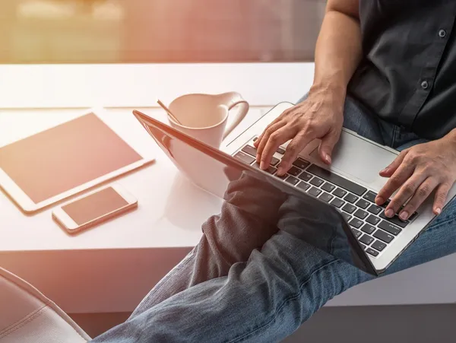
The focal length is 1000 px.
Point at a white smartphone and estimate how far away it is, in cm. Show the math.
Pixel: (94, 208)
Edge pixels: (55, 220), (132, 195)
Span in pixels = √((132 - 55)² + (220 - 195)²) = 81 px
True span ≈ 11.8 cm
Distance from the camera = focal length · true span / span in pixels = 1000 · 11.8 / 81 = 145.7 cm
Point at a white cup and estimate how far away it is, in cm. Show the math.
Pixel: (207, 115)
Edge pixels: (168, 119), (248, 111)
Span in pixels = √((248 - 168)² + (119 - 111)²) = 80 px
True span ≈ 12.1 cm
Distance from the camera = focal length · true span / span in pixels = 1000 · 12.1 / 80 = 151.2 cm
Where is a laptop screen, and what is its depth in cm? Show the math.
Pixel: (260, 204)
Edge pixels: (137, 117), (374, 272)
Span in pixels = √((374 - 137)² + (272 - 117)²) = 283 px
True span ≈ 35.1 cm
Distance from the camera = focal length · true span / span in pixels = 1000 · 35.1 / 283 = 124.0 cm
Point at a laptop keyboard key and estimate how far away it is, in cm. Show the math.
Pixel: (337, 179)
Edge pixels: (308, 167), (364, 192)
Span in pixels = √((364 - 308)² + (192 - 167)²) = 61 px
True span ≈ 8.0 cm
Distance from the camera = focal length · true span / span in pixels = 1000 · 8.0 / 61 = 131.1 cm
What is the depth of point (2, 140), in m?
1.593
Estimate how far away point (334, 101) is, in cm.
141.4
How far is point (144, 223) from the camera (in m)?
1.453
